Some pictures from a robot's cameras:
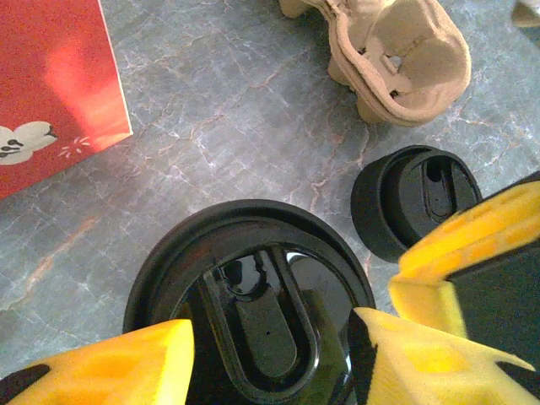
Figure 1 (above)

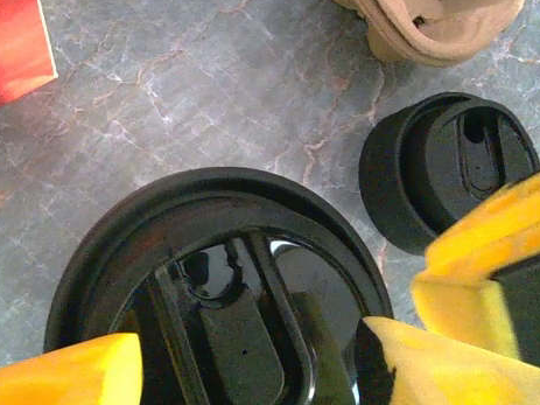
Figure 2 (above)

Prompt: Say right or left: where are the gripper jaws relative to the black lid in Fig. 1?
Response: left

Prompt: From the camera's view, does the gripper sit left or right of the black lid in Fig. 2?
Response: left

